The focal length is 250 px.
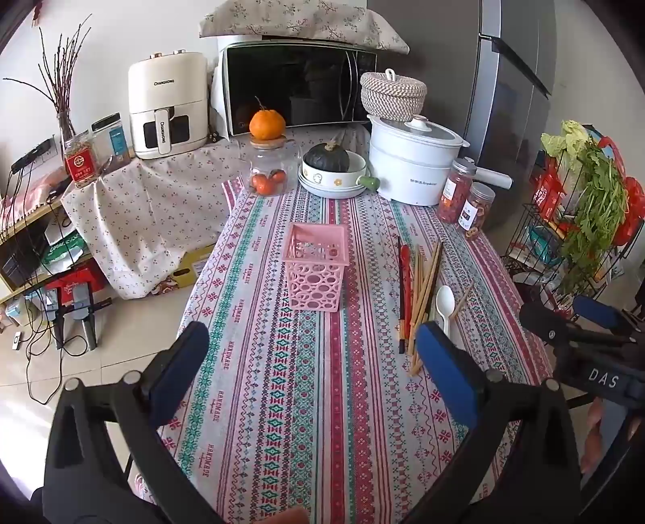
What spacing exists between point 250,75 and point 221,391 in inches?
25.24

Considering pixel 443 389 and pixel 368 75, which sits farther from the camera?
pixel 368 75

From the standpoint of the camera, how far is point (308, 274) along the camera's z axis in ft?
0.963

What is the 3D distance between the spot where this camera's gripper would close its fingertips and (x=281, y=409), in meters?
0.180

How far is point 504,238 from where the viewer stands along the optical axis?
0.996 metres

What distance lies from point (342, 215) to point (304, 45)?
0.464 metres

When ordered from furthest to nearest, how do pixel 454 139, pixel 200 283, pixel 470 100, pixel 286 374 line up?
pixel 470 100
pixel 454 139
pixel 200 283
pixel 286 374

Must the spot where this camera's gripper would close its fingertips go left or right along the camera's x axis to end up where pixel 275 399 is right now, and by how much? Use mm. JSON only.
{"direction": "left", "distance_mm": 41}

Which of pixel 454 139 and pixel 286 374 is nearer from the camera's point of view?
pixel 286 374

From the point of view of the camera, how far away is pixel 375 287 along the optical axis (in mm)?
379

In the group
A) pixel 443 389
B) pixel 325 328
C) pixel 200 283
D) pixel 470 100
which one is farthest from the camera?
pixel 470 100

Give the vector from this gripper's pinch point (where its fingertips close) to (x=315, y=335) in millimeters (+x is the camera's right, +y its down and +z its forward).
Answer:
(5, 72, 184)

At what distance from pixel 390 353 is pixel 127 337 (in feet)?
2.460

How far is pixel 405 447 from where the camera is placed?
0.643ft

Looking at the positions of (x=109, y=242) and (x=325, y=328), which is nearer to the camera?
(x=325, y=328)

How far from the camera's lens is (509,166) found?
728 mm

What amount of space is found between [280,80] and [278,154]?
0.222m

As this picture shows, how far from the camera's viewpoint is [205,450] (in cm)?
18.8

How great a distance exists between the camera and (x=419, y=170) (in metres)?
0.474

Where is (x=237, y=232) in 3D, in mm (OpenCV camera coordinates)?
(-142, -41, 462)

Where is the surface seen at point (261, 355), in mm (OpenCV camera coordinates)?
(-62, 128, 290)

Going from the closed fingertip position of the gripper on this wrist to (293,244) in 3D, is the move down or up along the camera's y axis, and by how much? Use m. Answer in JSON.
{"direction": "up", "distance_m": 0.048}

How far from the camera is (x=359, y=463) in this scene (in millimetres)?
187

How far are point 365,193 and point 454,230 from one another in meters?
0.235

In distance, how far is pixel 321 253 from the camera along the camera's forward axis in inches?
14.00

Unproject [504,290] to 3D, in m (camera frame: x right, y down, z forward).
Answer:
(0.365, 0.068, 0.361)

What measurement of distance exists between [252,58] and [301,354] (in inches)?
24.73
